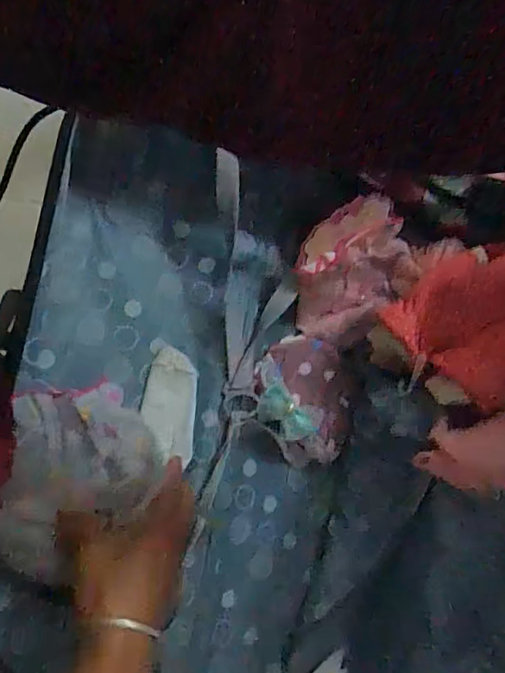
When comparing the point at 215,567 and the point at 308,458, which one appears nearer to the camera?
the point at 215,567

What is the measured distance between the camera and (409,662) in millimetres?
501

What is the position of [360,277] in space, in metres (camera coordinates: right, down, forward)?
(0.119, -0.065, 0.553)

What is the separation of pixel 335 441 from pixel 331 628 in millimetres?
191

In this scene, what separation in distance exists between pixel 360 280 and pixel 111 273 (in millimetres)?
266

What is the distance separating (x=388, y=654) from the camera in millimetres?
505

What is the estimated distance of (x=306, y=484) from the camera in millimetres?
545

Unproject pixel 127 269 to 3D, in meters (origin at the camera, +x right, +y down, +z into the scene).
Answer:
(-0.121, -0.065, 0.483)

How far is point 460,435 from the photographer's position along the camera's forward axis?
454 millimetres

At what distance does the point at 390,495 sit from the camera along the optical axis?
0.534m

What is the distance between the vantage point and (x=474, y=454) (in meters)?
0.448

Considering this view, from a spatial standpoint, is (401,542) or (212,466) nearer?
(212,466)

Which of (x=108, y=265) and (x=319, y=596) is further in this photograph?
(x=319, y=596)

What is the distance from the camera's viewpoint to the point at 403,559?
0.524 meters

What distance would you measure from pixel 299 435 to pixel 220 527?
0.120 metres

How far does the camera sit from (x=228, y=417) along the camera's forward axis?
487 mm

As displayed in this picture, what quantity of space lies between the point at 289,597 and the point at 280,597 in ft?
0.033

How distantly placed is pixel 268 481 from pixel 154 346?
19.0cm

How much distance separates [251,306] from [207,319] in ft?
0.157

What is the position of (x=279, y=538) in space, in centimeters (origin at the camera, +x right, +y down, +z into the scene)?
(2.9, 21.7, 53.8)

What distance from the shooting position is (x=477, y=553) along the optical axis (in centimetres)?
50.7
